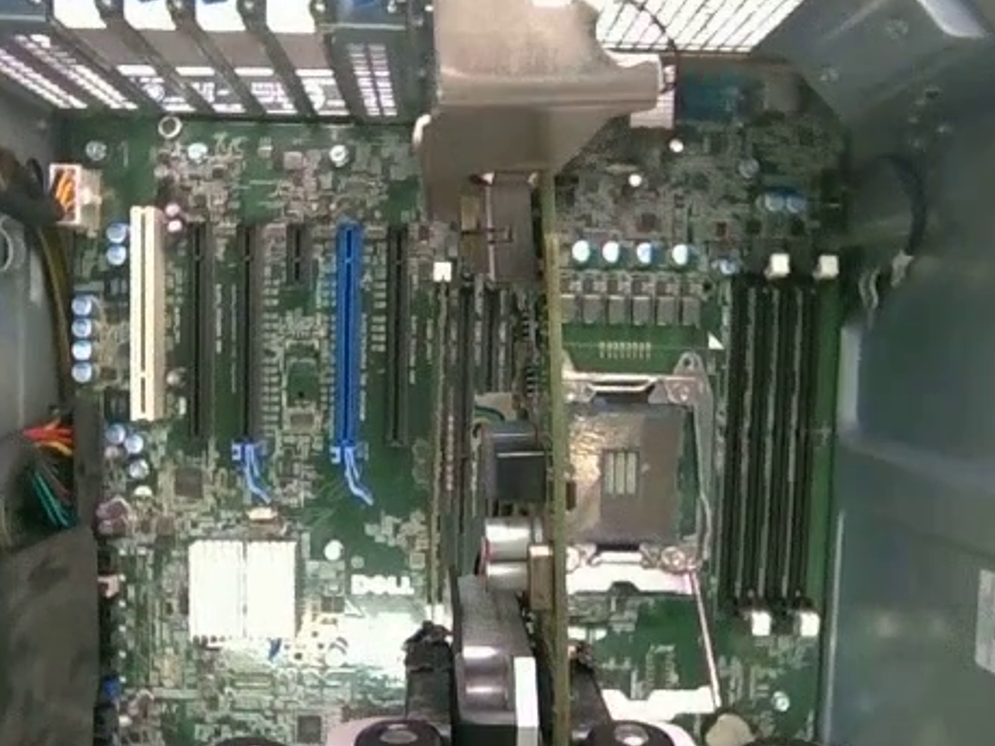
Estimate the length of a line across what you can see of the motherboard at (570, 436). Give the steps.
True size ≈ 30.3 cm
Edge pixels: (104, 449), (828, 430)
Apparent size = √((828 - 104)² + (449 - 430)²) = 724 px
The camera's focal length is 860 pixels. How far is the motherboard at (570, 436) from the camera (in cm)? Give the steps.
Depth = focal length · true size / apparent size = 860 · 30.3 / 724 = 36.0 cm
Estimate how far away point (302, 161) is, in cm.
35.1
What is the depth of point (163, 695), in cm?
36.5
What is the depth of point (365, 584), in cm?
36.2
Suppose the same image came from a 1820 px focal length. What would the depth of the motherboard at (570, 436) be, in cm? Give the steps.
Depth = focal length · true size / apparent size = 1820 · 30.3 / 724 = 76.2 cm
